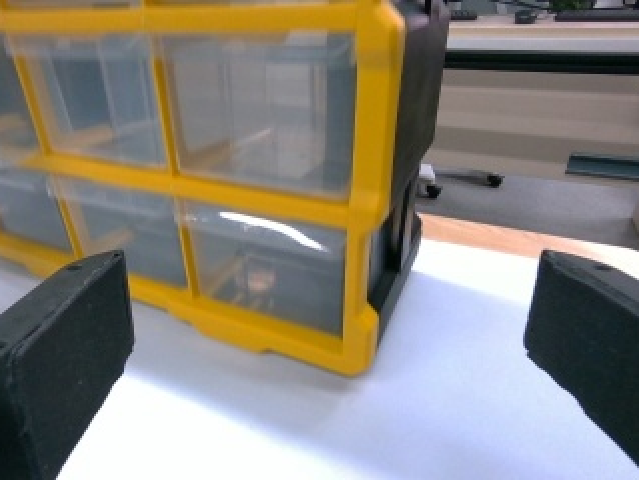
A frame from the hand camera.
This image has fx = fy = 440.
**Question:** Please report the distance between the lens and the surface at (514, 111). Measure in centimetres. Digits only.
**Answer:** 130.1

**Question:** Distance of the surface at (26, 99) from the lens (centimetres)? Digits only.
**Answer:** 28.8

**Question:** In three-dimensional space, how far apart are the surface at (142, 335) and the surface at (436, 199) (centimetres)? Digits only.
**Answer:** 175.2

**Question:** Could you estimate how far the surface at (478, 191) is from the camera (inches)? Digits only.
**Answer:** 78.9

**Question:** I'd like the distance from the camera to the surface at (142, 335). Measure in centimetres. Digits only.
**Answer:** 31.3

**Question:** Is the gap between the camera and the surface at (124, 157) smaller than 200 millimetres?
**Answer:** no

